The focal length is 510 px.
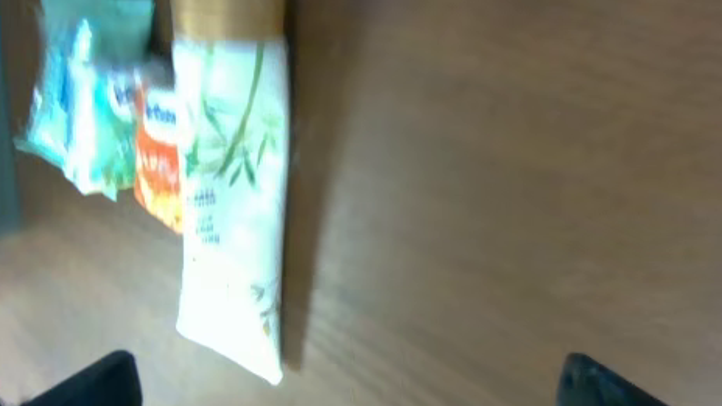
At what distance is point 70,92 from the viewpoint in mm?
276

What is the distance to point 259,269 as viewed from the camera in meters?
0.249

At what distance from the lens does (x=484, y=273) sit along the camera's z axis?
0.658 feet

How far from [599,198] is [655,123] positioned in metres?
0.029

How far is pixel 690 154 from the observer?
5.99 inches

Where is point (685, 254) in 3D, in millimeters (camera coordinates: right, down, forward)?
(101, 16, 159)

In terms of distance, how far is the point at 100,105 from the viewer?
26.1cm

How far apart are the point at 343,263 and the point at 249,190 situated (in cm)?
5.6

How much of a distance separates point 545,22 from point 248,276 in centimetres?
17.0

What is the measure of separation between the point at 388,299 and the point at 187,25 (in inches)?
5.69

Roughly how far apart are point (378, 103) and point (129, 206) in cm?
22.2

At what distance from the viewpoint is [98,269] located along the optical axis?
39.9 centimetres

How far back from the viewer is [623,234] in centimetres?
16.8

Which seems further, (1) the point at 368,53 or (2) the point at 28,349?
(2) the point at 28,349

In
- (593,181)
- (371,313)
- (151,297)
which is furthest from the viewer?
(151,297)

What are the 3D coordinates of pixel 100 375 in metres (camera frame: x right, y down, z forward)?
(-0.043, 0.028, 0.082)

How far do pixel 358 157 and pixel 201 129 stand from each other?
68mm

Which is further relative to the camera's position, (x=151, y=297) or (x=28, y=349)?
(x=28, y=349)

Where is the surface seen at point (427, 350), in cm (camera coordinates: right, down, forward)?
(2.9, 6.5, 22.5)

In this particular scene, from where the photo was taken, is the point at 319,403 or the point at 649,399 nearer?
the point at 649,399

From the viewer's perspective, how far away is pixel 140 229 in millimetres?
346

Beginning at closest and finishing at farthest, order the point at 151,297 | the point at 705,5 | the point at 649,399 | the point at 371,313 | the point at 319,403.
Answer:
the point at 649,399 → the point at 705,5 → the point at 371,313 → the point at 319,403 → the point at 151,297

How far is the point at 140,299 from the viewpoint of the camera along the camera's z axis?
36.7 cm
